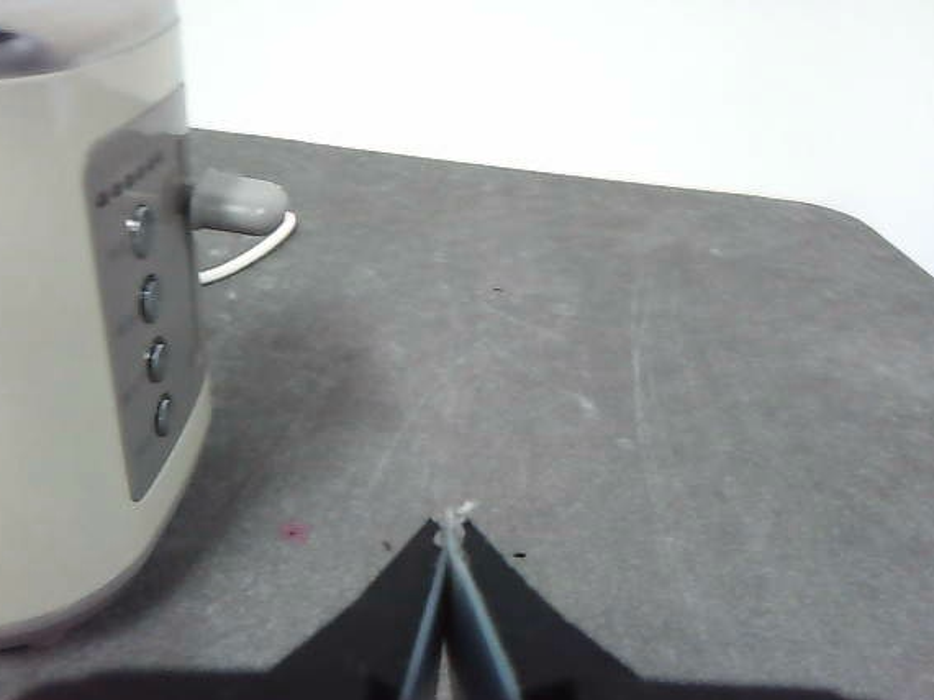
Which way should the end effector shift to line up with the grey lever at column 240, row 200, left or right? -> left
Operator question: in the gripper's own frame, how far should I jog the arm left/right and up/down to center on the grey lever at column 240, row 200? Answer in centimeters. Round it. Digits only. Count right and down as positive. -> -7, -4
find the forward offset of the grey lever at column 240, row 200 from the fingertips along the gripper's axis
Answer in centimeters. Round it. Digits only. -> 13
